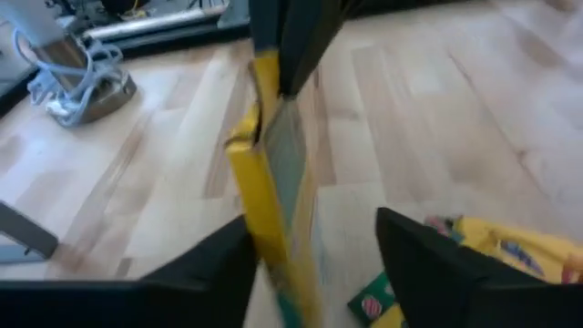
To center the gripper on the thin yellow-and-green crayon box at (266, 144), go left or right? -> left
